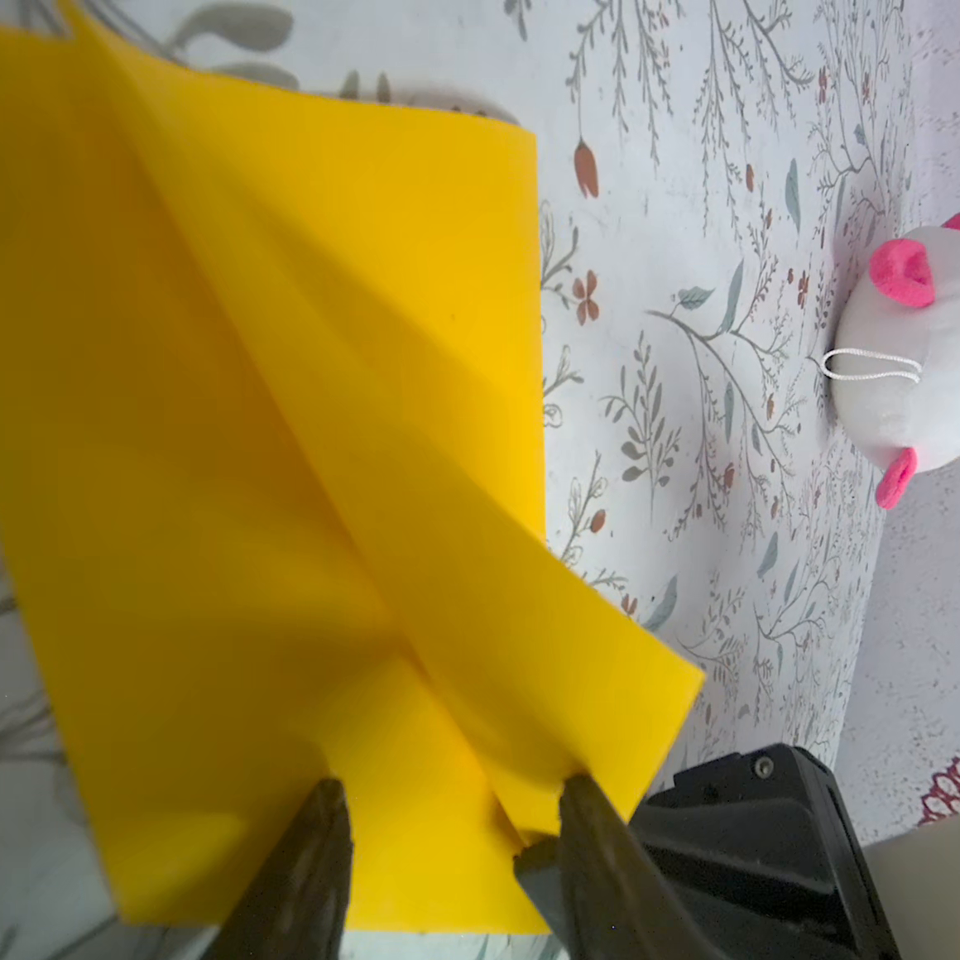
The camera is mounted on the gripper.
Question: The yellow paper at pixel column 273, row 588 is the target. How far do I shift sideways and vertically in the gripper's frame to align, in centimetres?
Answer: left by 2.6 / up by 4.0

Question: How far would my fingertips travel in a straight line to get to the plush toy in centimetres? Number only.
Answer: 31.0

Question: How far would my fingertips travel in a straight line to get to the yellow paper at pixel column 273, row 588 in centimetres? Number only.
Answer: 4.8

